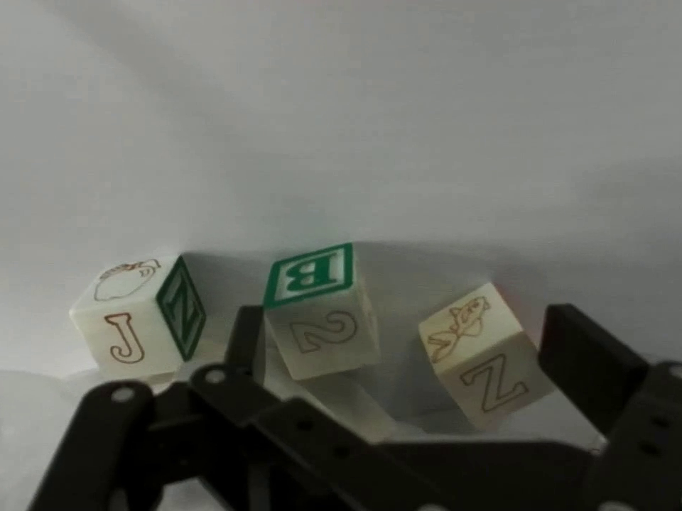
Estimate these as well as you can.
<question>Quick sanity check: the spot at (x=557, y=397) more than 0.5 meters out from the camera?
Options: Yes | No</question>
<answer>No</answer>
